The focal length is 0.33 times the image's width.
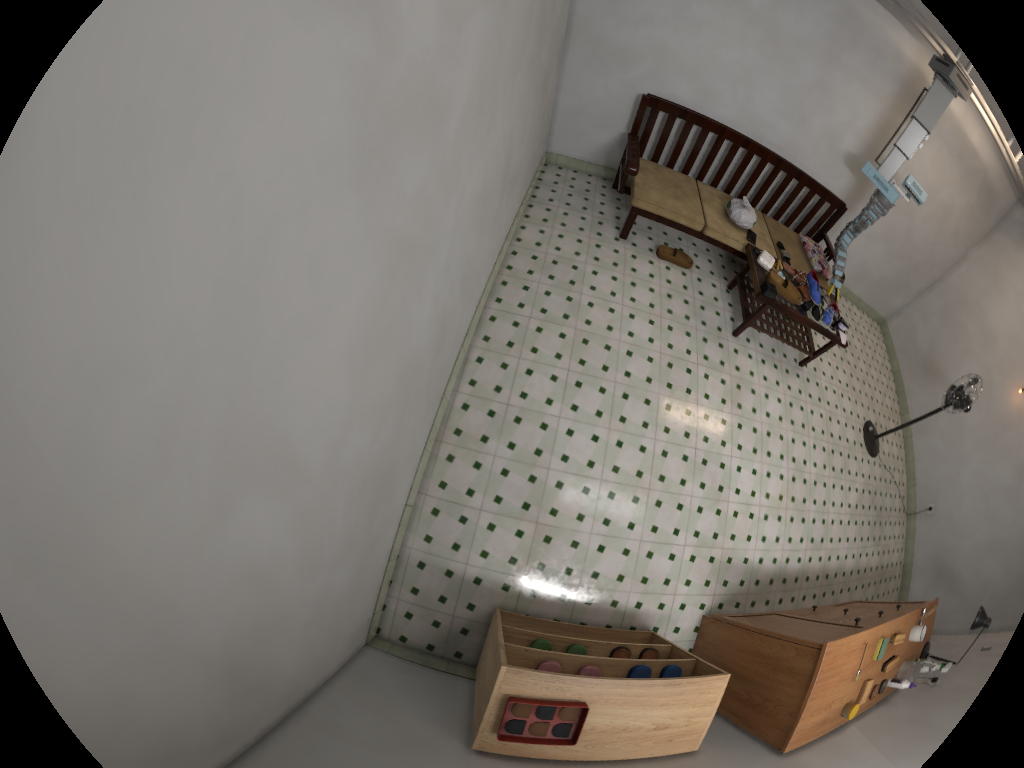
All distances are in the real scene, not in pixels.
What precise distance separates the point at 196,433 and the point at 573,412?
4.839ft

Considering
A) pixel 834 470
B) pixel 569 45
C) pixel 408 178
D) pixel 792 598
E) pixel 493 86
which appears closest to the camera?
pixel 408 178

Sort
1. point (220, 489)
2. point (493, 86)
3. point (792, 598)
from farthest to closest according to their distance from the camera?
1. point (792, 598)
2. point (493, 86)
3. point (220, 489)

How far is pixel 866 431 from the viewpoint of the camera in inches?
64.92

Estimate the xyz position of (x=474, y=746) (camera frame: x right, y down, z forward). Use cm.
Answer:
(-10.3, 99.2, 53.5)

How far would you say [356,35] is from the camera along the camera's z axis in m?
0.24

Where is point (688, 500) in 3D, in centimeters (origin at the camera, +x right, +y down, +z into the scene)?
(87.2, 57.6, 144.6)

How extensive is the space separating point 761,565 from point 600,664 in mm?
1202

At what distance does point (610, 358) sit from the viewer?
1.71 metres

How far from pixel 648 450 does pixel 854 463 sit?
195.0 cm

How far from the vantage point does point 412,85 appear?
419 mm

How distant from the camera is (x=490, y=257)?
158.8 centimetres

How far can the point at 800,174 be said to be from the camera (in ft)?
4.84

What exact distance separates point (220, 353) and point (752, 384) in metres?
2.32

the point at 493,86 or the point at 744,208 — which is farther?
the point at 744,208

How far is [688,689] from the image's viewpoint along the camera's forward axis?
61.3 cm

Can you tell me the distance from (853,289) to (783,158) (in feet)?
6.01

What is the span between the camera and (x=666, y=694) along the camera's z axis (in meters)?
0.61

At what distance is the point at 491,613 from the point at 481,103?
1851 mm

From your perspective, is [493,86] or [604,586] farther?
[604,586]

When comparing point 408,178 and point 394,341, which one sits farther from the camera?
point 394,341

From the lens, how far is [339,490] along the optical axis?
2.172ft

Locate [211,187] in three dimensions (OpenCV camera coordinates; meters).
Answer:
(-0.285, -0.186, 0.190)
